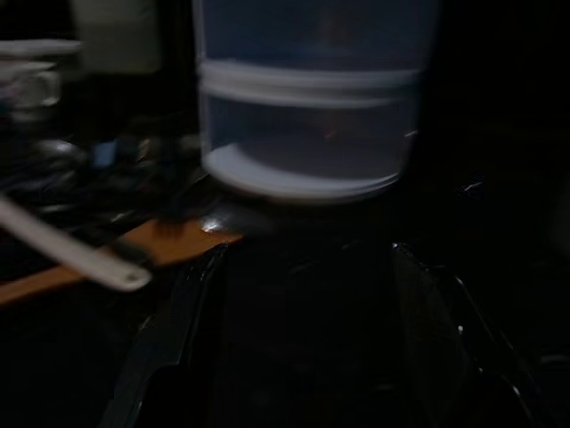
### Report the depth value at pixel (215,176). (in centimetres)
around 38.8 centimetres

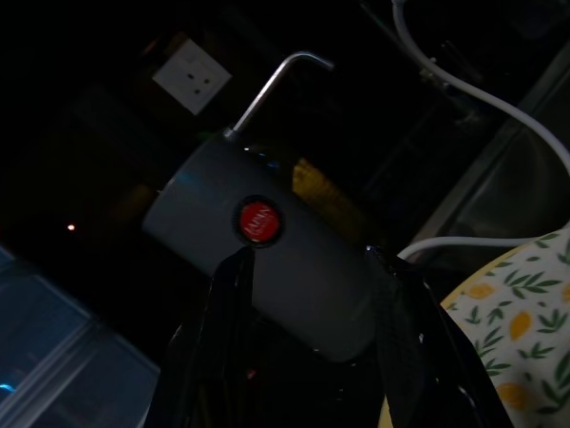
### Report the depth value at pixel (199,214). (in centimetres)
around 35.0 centimetres

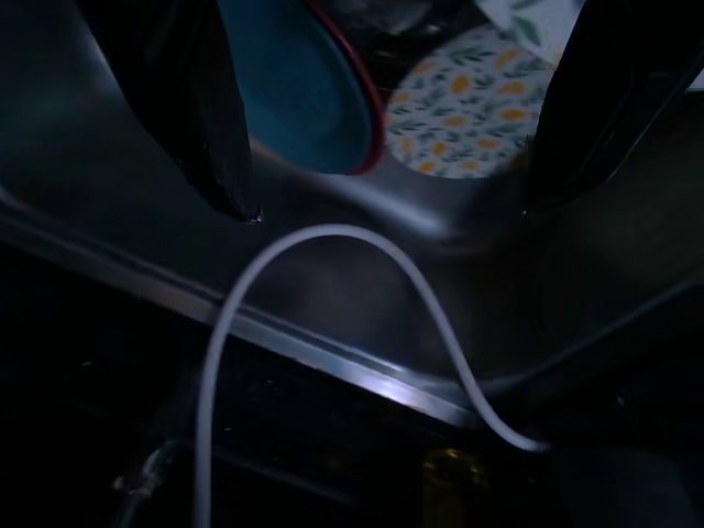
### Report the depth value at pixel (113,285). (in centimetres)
around 29.0 centimetres

